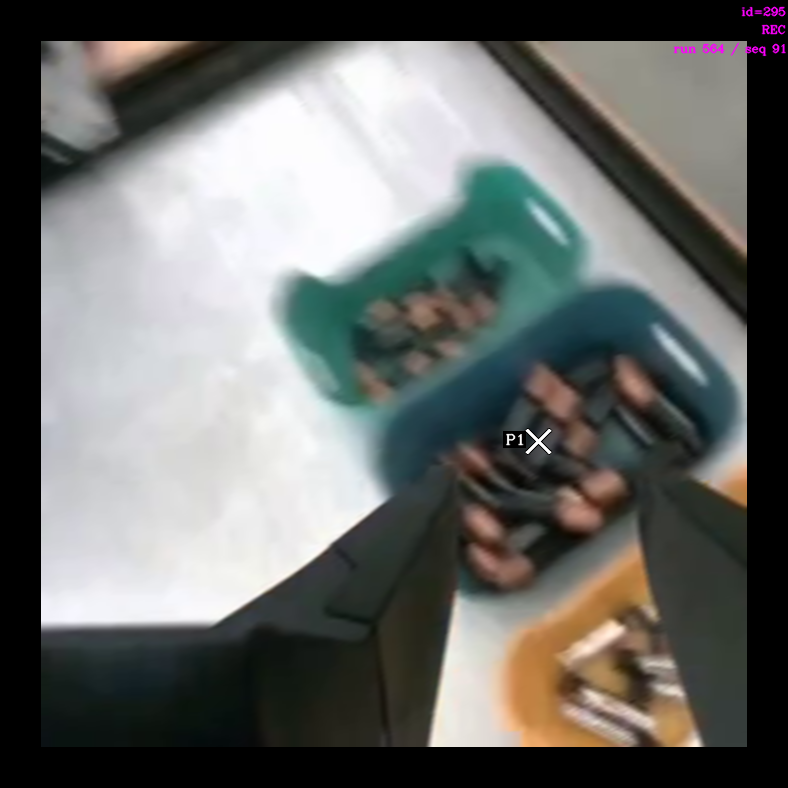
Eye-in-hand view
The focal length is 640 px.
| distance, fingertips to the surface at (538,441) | 20.4 cm. |
